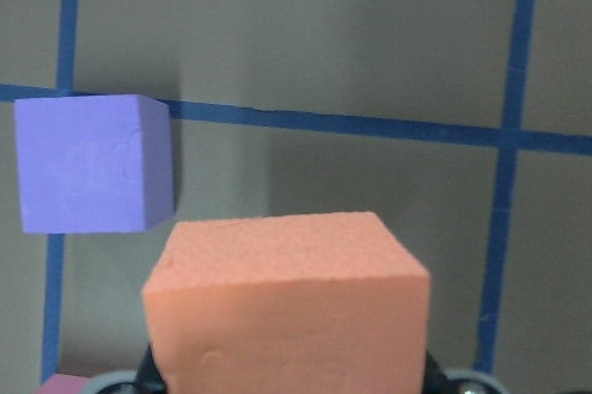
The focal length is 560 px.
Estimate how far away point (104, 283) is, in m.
0.315
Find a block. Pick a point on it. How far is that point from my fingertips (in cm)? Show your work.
Where the fingertips would meet: at (282, 341), depth ~ 15.9 cm
Block: at (95, 165), depth ~ 24.8 cm
Forward = object depth - fingertip depth = 24.8 - 15.9 = 8.9 cm
Right of the fingertips ~ -7.7 cm
Down from the fingertips ~ -5.7 cm
Straight-line distance = sqrt(forward**2 + right**2 + down**2) = sqrt(8.9**2 + (-7.7)**2 + (-5.7)**2) = 13.1 cm
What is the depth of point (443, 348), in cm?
30.0
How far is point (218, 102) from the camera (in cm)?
30.1
